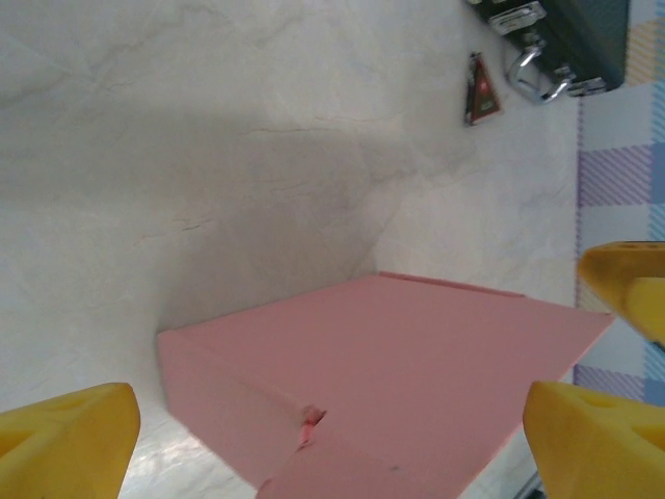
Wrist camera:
> Tell me the distance between the camera and pixel <64, 161>. I need it in mm. A rough figure will do. Say it as you would aloud.
one hundred fifty-six millimetres
> Depth-wise, pixel <601, 417> or pixel <606, 348>: which comes first?
pixel <601, 417>
> Which is the closer of the two, pixel <608, 480> or pixel <379, 164>?
pixel <608, 480>
> How far back from the lens is pixel <640, 101>? I need it in mm. A rough figure will do. Say it as you would aloud.
five hundred ninety-five millimetres
> Based on this photo, what's the distance between pixel <606, 348> and pixel <64, 161>? I need it in mm. A rough figure will do. Say it as you would aloud.
seven hundred fifty-two millimetres
